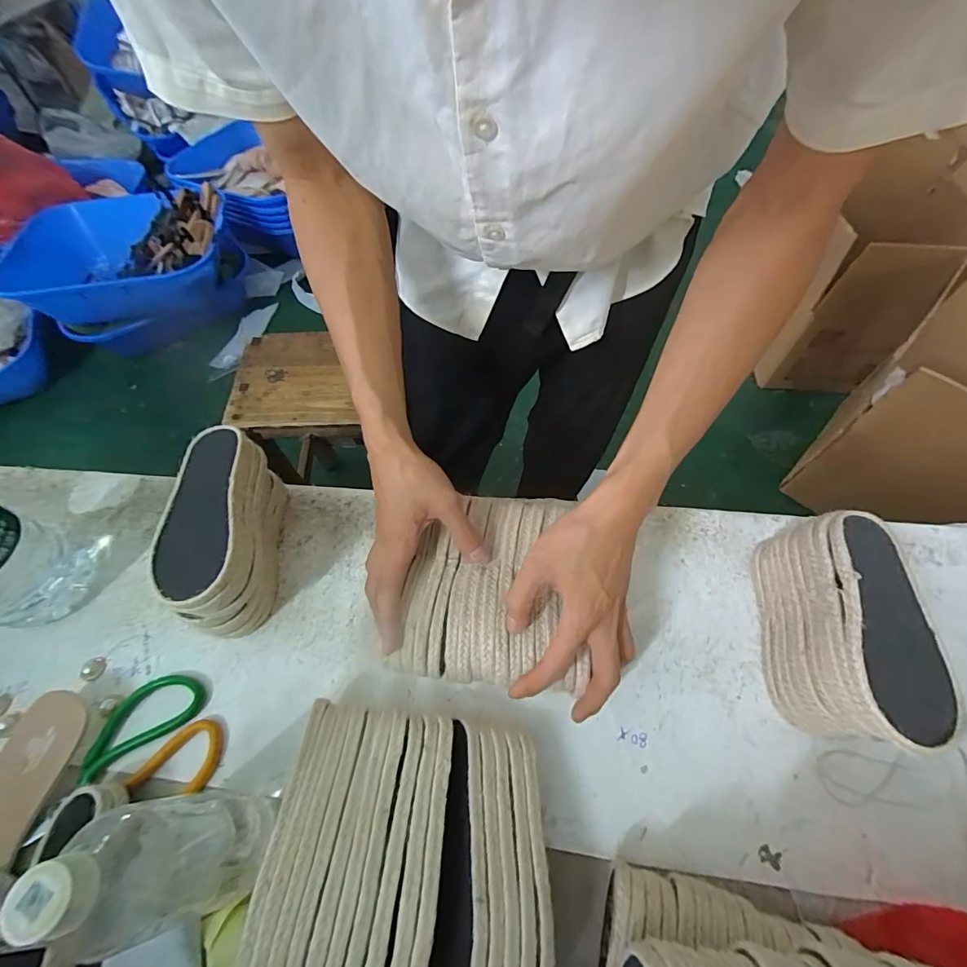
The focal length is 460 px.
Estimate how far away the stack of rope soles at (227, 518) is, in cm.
44.2
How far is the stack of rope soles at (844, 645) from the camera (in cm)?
37.9
